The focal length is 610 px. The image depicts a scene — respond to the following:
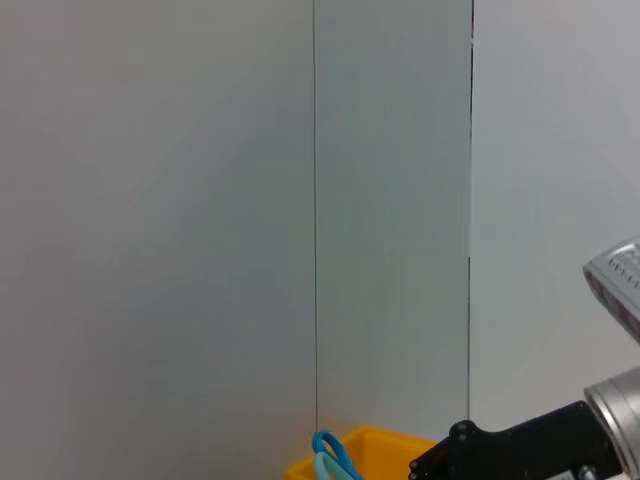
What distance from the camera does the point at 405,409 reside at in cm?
74.1

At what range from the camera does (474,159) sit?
879 millimetres

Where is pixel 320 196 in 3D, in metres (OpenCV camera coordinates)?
(0.007, -0.043, 0.564)

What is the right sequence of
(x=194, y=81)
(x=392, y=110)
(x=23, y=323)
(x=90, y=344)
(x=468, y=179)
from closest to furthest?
(x=23, y=323), (x=90, y=344), (x=194, y=81), (x=392, y=110), (x=468, y=179)

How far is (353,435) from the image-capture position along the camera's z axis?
623 millimetres

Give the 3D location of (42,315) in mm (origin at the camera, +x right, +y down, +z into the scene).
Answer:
(-149, 41, 340)

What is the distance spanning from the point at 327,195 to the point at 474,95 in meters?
0.40

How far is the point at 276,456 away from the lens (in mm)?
525

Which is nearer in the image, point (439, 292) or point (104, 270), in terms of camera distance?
point (104, 270)

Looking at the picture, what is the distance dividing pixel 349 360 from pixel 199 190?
10.72 inches

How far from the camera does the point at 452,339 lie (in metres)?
0.86

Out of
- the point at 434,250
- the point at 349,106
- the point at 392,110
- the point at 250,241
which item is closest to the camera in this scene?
the point at 250,241

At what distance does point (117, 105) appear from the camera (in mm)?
374

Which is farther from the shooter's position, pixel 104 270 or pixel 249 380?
pixel 249 380

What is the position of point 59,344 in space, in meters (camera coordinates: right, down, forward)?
(-0.144, 0.058, 0.349)

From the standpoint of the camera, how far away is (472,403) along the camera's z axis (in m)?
0.92

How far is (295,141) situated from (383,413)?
340 mm

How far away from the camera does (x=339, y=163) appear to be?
0.59 m

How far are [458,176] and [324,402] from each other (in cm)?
40.7

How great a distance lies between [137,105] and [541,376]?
2.304 feet

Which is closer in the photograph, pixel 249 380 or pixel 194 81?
pixel 194 81

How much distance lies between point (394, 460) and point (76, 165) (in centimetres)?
43.6

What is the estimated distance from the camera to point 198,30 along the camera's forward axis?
0.43 metres
